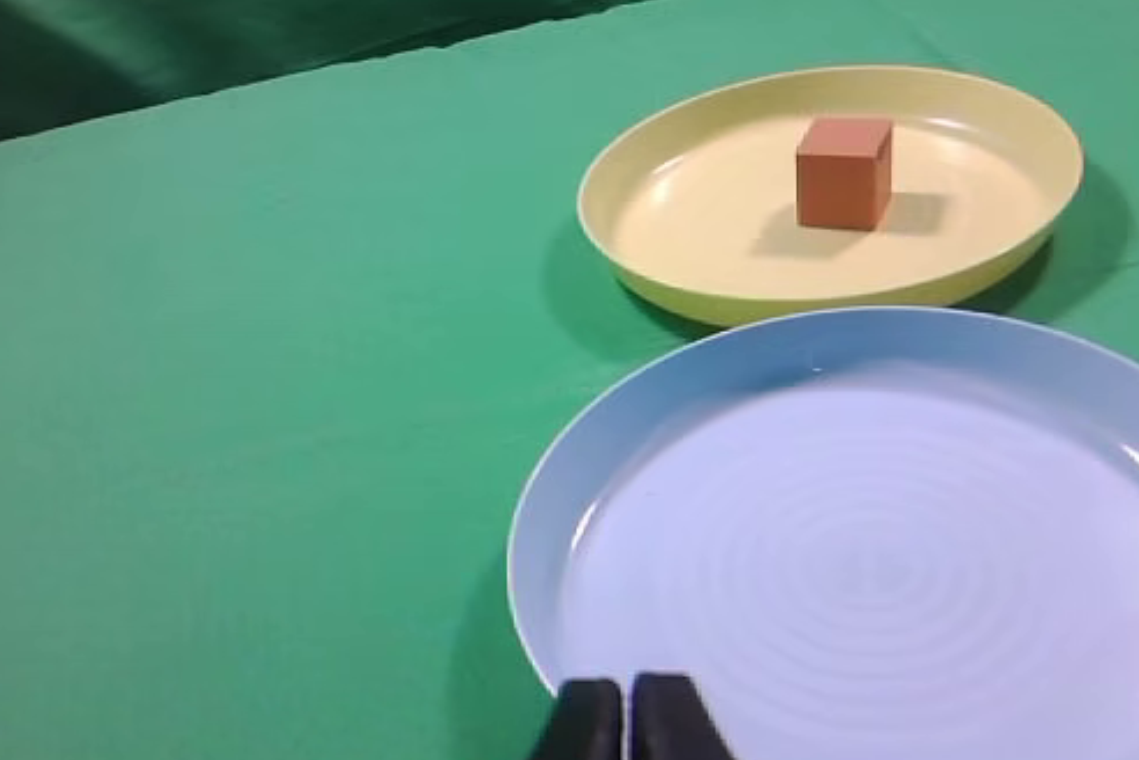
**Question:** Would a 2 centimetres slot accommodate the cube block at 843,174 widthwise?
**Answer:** No

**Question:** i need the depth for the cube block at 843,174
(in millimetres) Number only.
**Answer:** 450

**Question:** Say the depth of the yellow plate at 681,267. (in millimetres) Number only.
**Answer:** 460

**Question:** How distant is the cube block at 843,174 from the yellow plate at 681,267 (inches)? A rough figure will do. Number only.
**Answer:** 3

